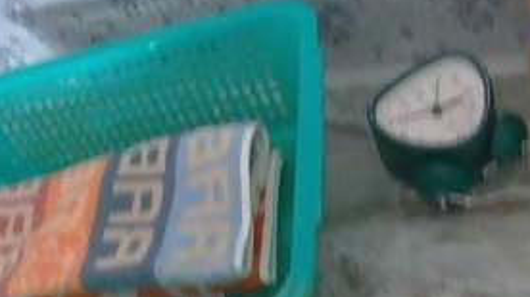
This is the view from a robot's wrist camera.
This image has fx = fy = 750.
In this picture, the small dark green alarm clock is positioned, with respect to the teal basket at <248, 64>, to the right.
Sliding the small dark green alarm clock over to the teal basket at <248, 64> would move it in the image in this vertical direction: up.
